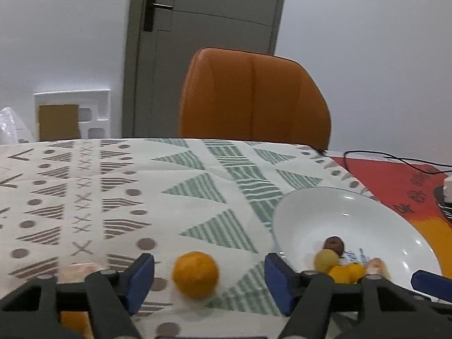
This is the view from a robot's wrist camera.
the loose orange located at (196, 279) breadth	3.9cm
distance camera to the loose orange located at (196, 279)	22.3cm
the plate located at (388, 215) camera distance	32.6cm
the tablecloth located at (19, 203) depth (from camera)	29.3cm
